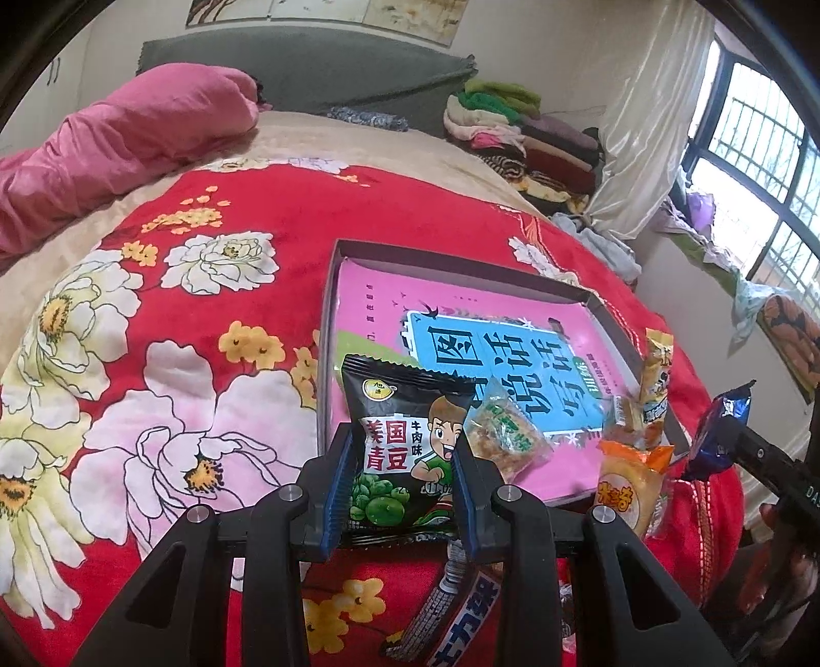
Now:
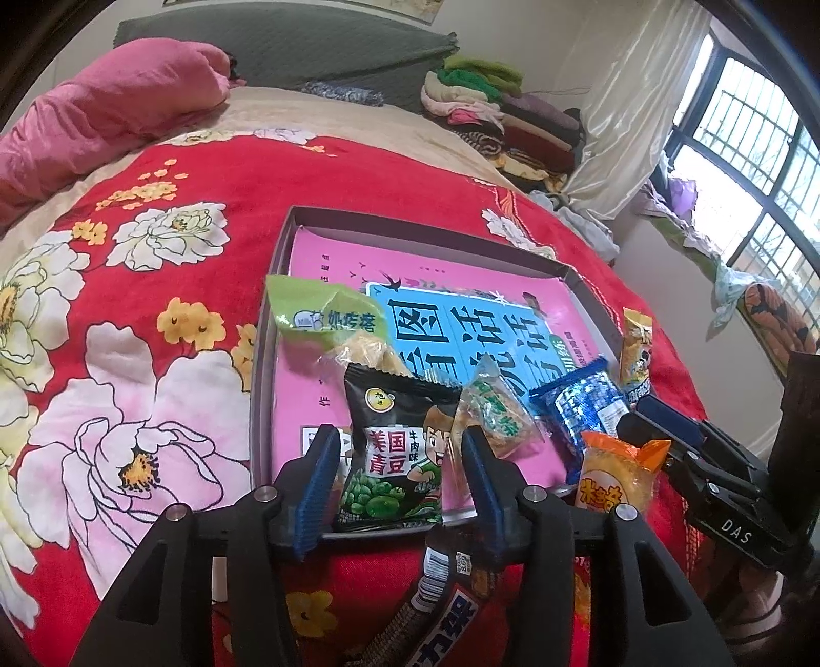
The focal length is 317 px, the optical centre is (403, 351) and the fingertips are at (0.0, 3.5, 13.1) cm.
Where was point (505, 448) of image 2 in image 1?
[520, 463]
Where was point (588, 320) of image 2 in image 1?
[609, 343]
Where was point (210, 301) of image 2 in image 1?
[269, 326]
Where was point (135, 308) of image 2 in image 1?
[196, 328]
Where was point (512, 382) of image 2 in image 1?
[539, 400]
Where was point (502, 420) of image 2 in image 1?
[516, 438]
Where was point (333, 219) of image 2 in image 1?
[374, 251]
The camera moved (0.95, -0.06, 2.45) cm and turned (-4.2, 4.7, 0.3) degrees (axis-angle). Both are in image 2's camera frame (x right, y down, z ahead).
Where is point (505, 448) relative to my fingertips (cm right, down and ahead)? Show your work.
In image 1: (520, 463)
Lens distortion: too large to triangulate
Depth ≈ 14.5 cm
Right of the camera ≈ 5.0 cm
Down from the camera ≈ 4.8 cm
Offset = (right, down, depth) - fingertips = (5.0, 4.8, 14.5) - (0.0, 3.5, 13.1) = (5.0, 1.3, 1.4) cm
Between the fingers? no
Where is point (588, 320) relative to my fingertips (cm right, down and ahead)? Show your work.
In image 1: (609, 343)
Lens distortion: too large to triangulate
Depth ≈ 29.4 cm
Right of the camera ≈ 19.6 cm
Down from the camera ≈ -3.3 cm
Offset = (right, down, depth) - fingertips = (19.6, -3.3, 29.4) - (0.0, 3.5, 13.1) = (19.6, -6.8, 16.3) cm
Between the fingers? no
